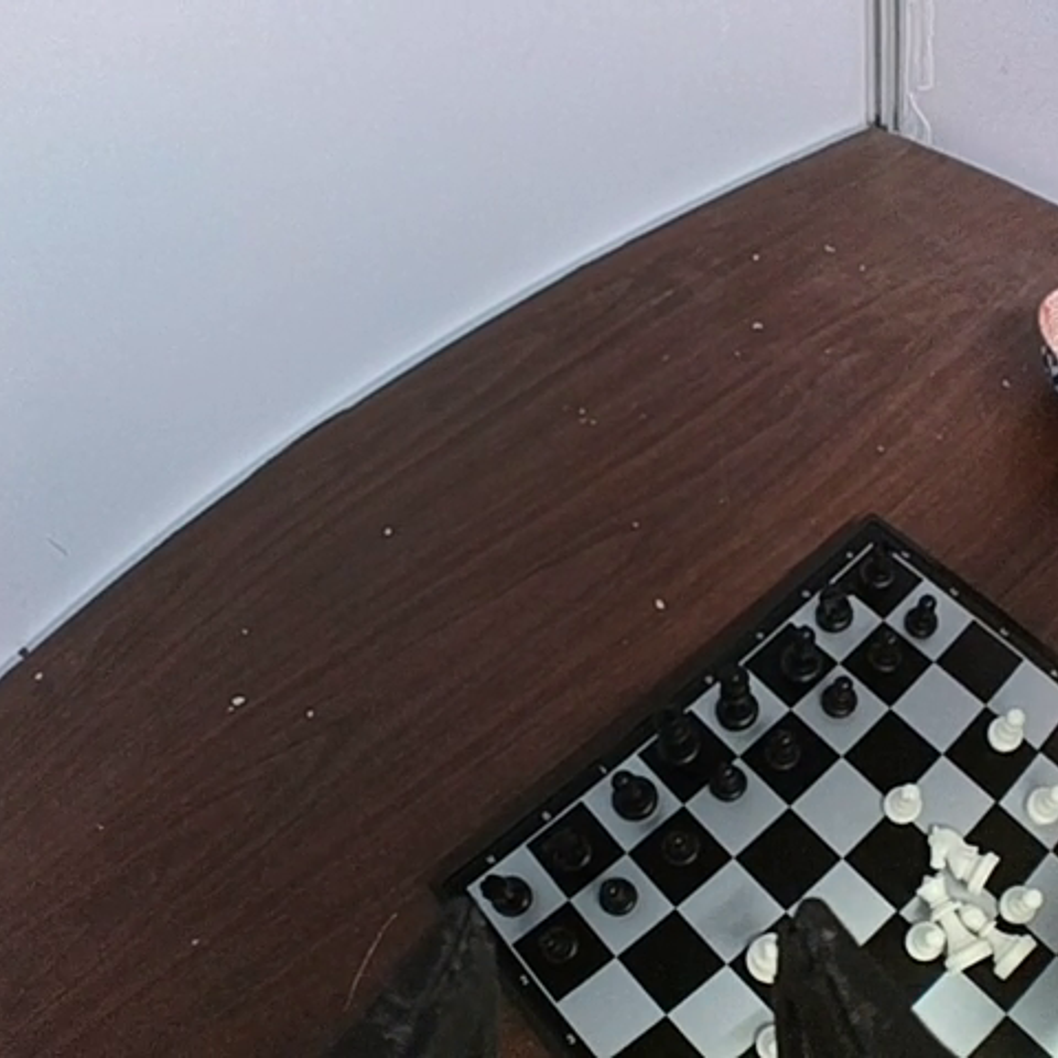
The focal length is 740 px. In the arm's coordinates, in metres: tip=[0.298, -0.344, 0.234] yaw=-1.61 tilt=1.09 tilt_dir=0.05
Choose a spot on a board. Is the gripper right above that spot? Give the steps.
Board: at (655, 981)
Spot straight below the gripper: (717, 1001)
Gap right in the image ≈ -0.024 m
Gap up in the image ≈ 0.009 m
Image right, in the arm's axes = (cos(yaw), sin(yaw)) = (cos(-1.61), sin(-1.61)) = (-0.039, -0.999)
Image up, in the arm's axes = (-sin(yaw), cos(yaw)) = (0.999, -0.039)
Move = gap right × image right + gap up × image up = -0.024 × (-0.039, -0.999) + 0.009 × (0.999, -0.039) = (0.010, 0.024) m
New position = tip + move = (0.298, -0.344) + (0.010, 0.024) = (0.308, -0.320) m
Distance to move = √(0.010² + 0.024²) = 0.026 m
Lined up (within 0.02 m)? 0.026 ≥ 0.02, so no
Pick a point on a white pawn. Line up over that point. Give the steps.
White pawn: at (1008, 728)
Spot straight below the gripper: (717, 1001)
Gap right in the image ≈ 0.128 m
Gap up in the image ≈ 0.097 m
Image right, in the arm's axes = (cos(yaw), sin(yaw)) = (cos(-1.61), sin(-1.61)) = (-0.039, -0.999)
Image up, in the arm's axes = (-sin(yaw), cos(yaw)) = (0.999, -0.039)
Move = gap right × image right + gap up × image up = 0.128 × (-0.039, -0.999) + 0.097 × (0.999, -0.039) = (0.092, -0.132) m
New position = tip + move = (0.298, -0.344) + (0.092, -0.132) = (0.390, -0.476) m
Distance to move = √(0.092² + (-0.132)²) = 0.161 m
Lined up to begin with (within 0.02 m)? 0.161 ≥ 0.02, so no
